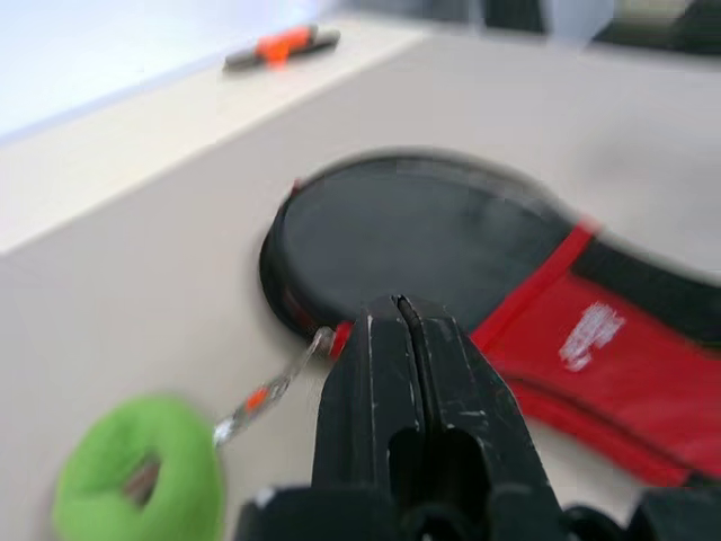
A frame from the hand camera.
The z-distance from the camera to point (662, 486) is 16 cm.
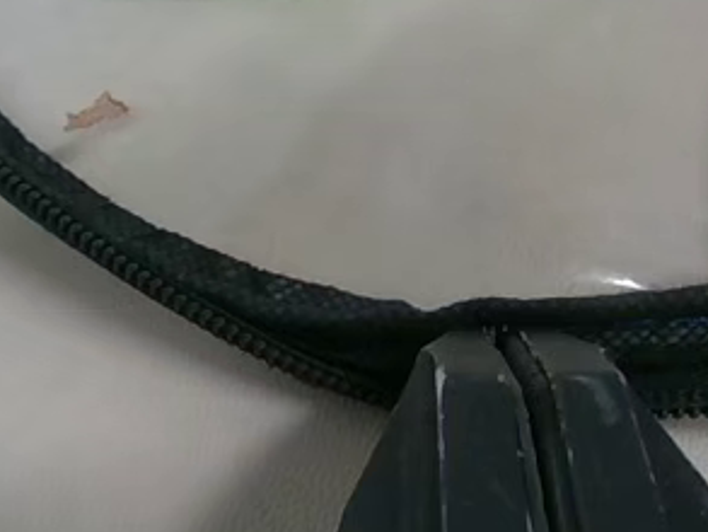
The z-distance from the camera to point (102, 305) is 11 cm.
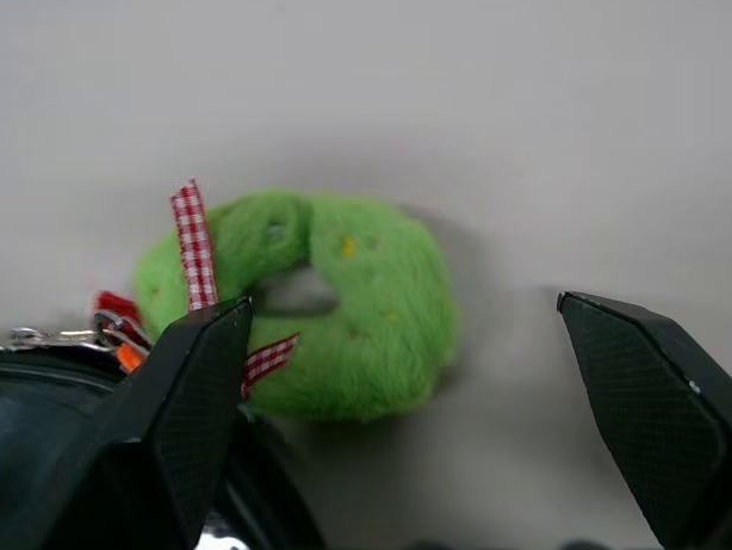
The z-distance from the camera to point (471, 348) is 11 cm.
